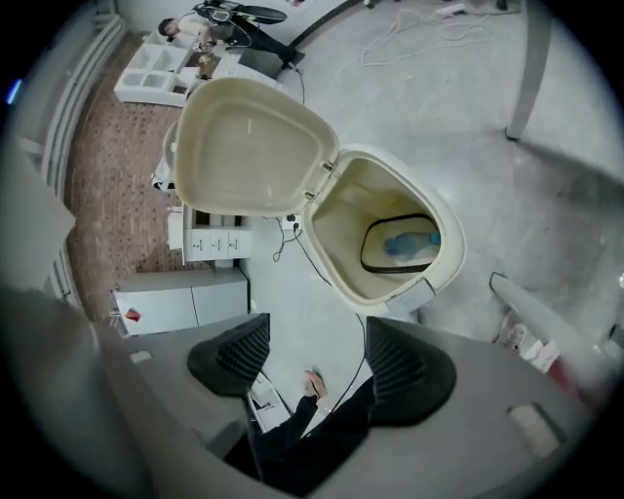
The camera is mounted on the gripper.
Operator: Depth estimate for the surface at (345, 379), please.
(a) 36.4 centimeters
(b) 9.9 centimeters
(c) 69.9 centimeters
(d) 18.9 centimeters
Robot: (c)
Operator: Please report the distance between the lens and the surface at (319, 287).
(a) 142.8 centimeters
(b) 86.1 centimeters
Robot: (b)
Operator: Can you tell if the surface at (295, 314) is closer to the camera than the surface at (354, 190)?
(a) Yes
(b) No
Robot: (b)
